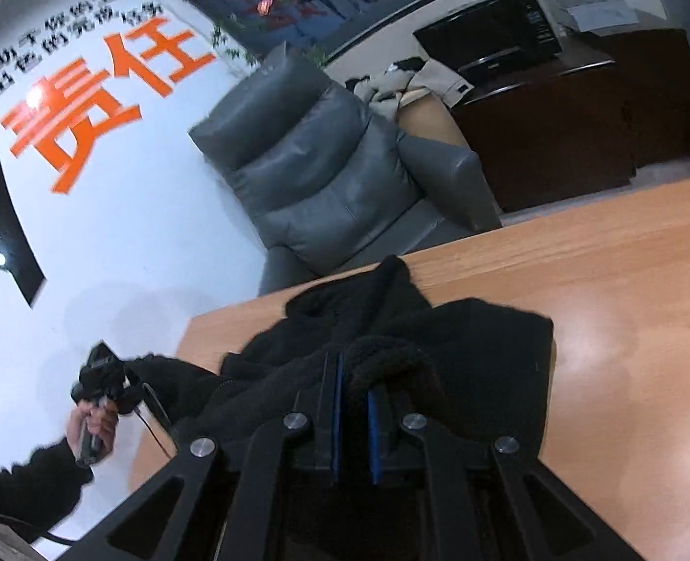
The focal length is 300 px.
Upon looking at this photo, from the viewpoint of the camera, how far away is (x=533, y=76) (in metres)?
0.70

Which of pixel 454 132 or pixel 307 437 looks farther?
pixel 454 132

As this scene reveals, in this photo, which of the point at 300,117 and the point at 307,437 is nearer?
the point at 307,437

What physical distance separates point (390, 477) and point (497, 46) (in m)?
1.21

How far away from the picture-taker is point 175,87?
0.98 m

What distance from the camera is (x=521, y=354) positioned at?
0.20 m

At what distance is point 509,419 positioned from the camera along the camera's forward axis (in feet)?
0.59

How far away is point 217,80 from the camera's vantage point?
3.728ft

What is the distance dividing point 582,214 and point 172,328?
1115 millimetres

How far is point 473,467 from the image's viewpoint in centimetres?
5.8

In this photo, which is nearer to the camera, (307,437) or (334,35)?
(307,437)

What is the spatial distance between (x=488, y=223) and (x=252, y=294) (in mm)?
864

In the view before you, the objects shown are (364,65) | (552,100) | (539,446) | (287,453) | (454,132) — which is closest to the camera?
(287,453)

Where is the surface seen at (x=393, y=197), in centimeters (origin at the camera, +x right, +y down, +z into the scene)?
(15.6, -26.5, 93.2)

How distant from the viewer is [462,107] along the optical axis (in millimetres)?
863

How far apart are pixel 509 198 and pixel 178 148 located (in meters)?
1.37

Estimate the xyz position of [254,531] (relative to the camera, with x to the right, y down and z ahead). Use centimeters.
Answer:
(-1.7, 4.5, 3.8)

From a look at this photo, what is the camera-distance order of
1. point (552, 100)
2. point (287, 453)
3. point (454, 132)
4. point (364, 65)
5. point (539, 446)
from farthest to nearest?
1. point (364, 65)
2. point (454, 132)
3. point (552, 100)
4. point (539, 446)
5. point (287, 453)

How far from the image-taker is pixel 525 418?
0.570 ft

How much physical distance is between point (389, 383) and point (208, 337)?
29.75 inches

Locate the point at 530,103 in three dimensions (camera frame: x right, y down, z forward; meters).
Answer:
(0.622, -0.607, 0.744)

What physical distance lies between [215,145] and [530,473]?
1.09 m

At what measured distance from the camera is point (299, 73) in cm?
76.6
